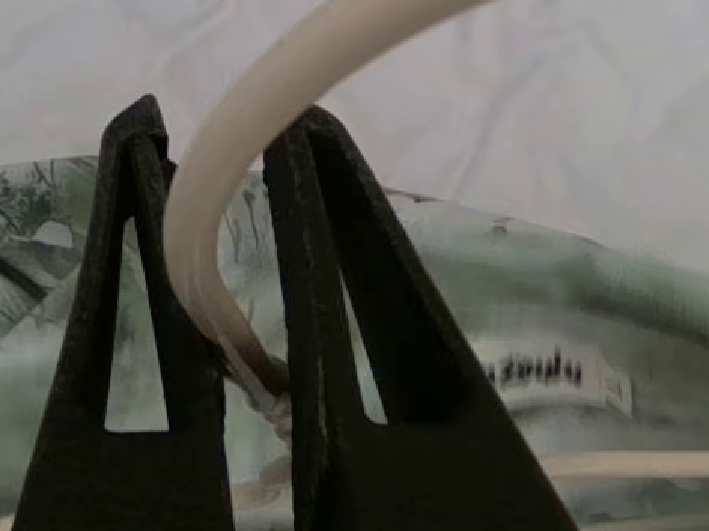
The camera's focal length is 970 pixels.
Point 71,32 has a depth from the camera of 52.1 centimetres.
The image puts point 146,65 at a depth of 52.0 centimetres.
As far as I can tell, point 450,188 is 52.0 centimetres from the camera.
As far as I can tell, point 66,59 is 51.6 centimetres from the camera.
